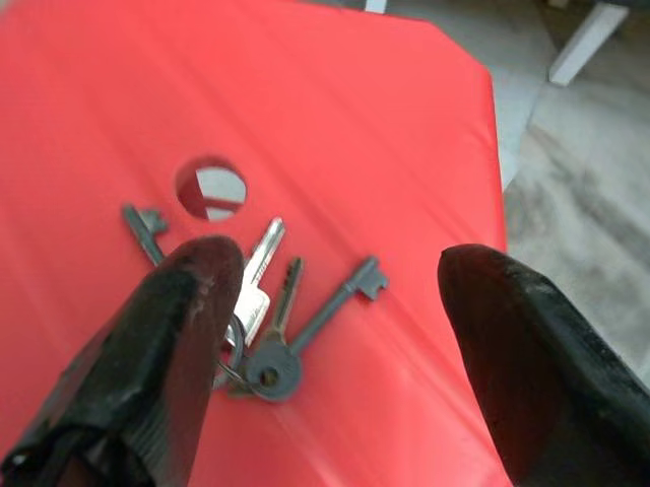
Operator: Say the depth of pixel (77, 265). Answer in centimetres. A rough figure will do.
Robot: It's 16 cm away.
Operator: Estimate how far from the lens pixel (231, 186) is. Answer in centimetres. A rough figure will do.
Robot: Close to 18 cm.
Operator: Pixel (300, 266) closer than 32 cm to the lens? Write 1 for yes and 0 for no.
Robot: 1
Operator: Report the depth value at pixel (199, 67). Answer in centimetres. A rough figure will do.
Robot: Around 21 cm.
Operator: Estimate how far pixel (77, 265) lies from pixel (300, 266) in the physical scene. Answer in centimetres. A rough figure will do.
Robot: Best guess: 9 cm.
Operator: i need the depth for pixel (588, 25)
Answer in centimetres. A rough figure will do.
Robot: It's 77 cm away.
